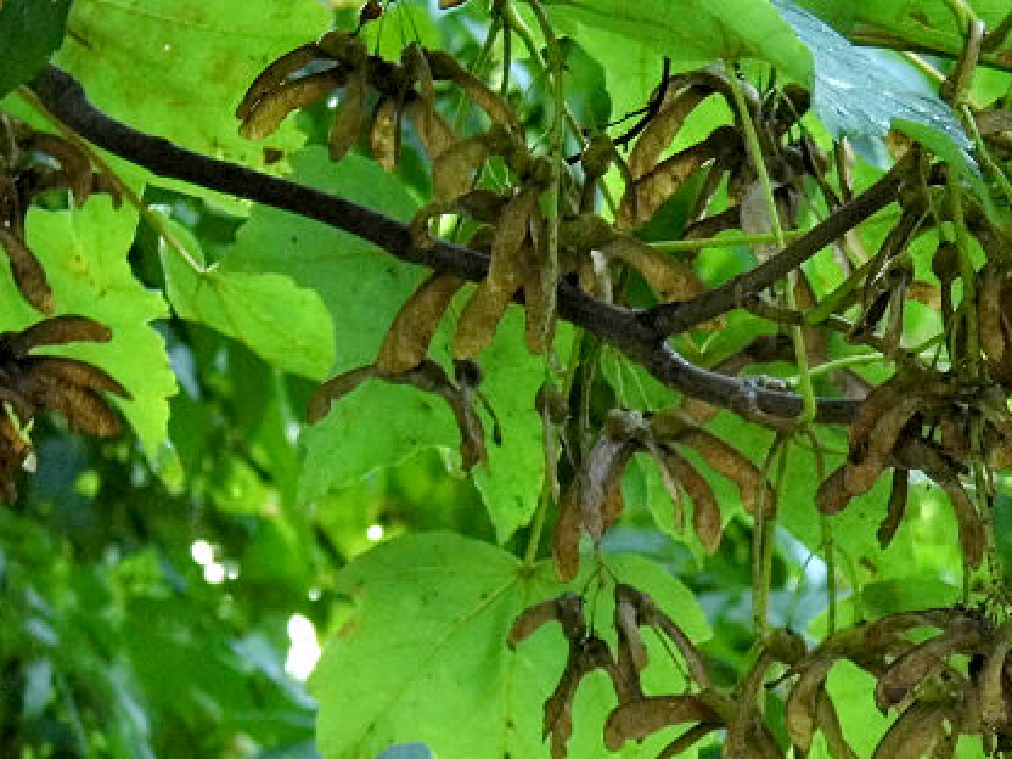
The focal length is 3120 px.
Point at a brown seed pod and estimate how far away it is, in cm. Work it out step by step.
Pixel: (653, 716)
Opposite edges: (604, 728), (709, 706)
Apparent span = sqrt((709 - 604)^2 + (728 - 706)^2) = 107 px
True span: about 2.6 cm
Depth = focal length * true span / apparent span = 3120 * 2.6 / 107 = 75.8 cm
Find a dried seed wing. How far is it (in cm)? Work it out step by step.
Pixel: (495, 280)
Opposite edges: (465, 358), (526, 195)
Apparent span = sqrt((526 - 465)^2 + (358 - 195)^2) = 174 px
True span: about 4.2 cm
Depth = focal length * true span / apparent span = 3120 * 4.2 / 174 = 75.3 cm
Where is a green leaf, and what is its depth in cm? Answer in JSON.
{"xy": [465, 689], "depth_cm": 93.3}
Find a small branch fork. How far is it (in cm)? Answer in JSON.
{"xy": [626, 322], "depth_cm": 81.1}
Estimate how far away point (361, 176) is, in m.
0.872
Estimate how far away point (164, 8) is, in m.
0.933
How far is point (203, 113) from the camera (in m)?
0.953
